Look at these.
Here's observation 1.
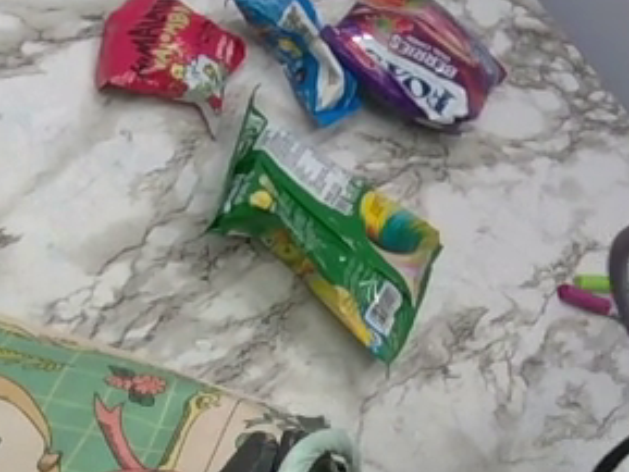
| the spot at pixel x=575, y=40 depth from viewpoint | 83.9 centimeters |
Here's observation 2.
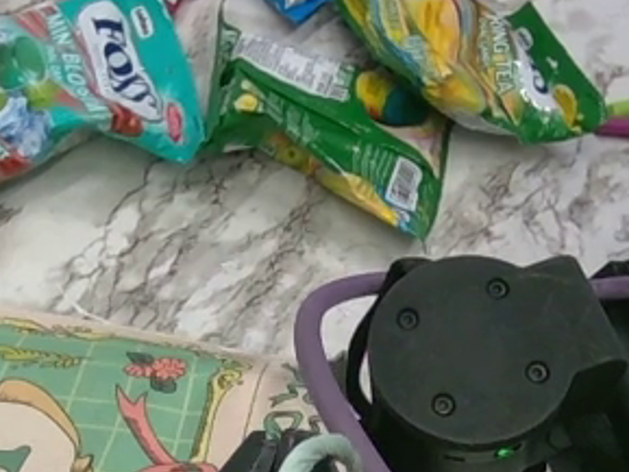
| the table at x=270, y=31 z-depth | 57.9 centimeters |
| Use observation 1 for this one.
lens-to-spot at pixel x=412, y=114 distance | 61.7 centimeters |
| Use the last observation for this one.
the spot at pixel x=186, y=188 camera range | 49.2 centimeters |
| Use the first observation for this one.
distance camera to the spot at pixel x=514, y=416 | 54.4 centimeters |
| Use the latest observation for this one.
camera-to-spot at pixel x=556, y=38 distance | 58.5 centimeters |
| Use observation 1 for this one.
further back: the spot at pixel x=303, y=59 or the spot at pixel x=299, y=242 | the spot at pixel x=303, y=59 |
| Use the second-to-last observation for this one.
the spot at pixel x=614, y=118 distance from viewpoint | 77.1 centimeters |
